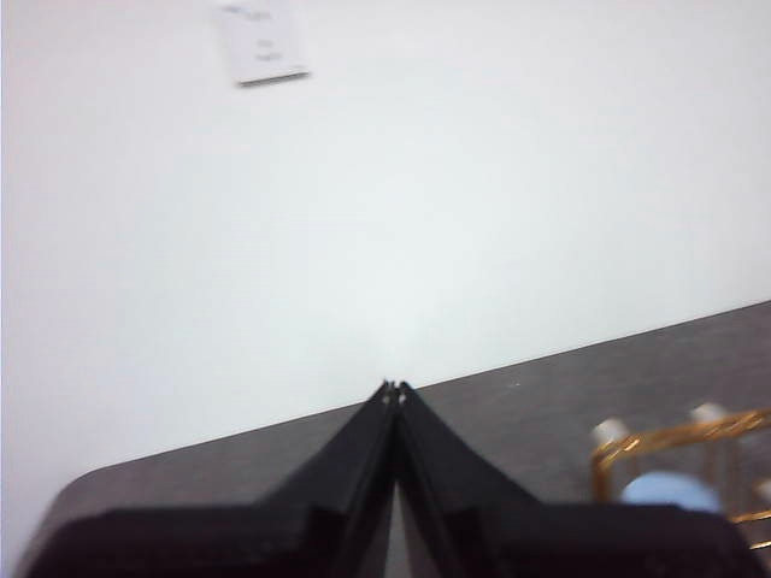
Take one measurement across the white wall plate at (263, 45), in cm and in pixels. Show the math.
True span ~ 8.9 cm
Edge pixels: (222, 50), (295, 33)
Apparent span = sqrt((295 - 222)**2 + (50 - 33)**2) = 75 px
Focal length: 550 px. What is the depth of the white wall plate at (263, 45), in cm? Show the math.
Depth = focal length * true span / apparent span = 550 * 8.9 / 75 = 65.3 cm
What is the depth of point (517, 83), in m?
0.724
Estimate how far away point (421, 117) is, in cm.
71.3
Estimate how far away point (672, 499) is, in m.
0.373
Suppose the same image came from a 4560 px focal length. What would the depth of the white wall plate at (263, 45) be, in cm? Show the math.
Depth = focal length * true span / apparent span = 4560 * 8.9 / 75 = 541.1 cm
